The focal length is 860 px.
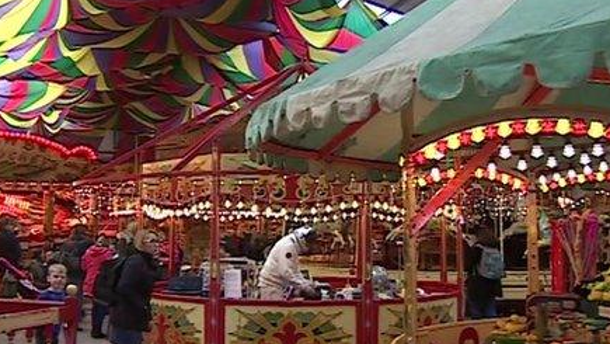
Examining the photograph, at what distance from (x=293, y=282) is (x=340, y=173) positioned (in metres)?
3.07

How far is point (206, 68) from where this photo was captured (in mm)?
15460

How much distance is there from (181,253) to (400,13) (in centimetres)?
721

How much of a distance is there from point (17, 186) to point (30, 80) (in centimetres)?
661

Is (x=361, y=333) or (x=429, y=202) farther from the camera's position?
(x=361, y=333)

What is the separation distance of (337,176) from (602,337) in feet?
8.89

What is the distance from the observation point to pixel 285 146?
627 cm

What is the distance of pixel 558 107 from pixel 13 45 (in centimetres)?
806

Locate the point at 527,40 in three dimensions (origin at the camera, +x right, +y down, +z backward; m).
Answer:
(0.85, -0.51, -3.43)

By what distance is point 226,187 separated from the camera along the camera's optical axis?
17461mm

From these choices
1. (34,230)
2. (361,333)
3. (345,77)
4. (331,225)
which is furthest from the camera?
(34,230)

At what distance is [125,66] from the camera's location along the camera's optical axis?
14590 mm

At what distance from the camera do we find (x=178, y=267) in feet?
47.2

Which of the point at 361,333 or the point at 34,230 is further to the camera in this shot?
the point at 34,230

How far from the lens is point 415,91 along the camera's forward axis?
3769 millimetres

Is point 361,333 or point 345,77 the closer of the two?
point 345,77

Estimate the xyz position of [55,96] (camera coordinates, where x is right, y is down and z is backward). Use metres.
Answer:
(-4.70, -1.43, -15.82)

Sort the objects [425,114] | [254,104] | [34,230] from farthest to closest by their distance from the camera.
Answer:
1. [34,230]
2. [254,104]
3. [425,114]

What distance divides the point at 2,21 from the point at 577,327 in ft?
25.1

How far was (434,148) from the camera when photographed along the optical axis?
16.6 feet

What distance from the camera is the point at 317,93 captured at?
4.23 meters

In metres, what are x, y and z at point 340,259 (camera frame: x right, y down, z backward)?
(0.75, 1.94, -19.46)

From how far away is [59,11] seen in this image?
9.96 meters
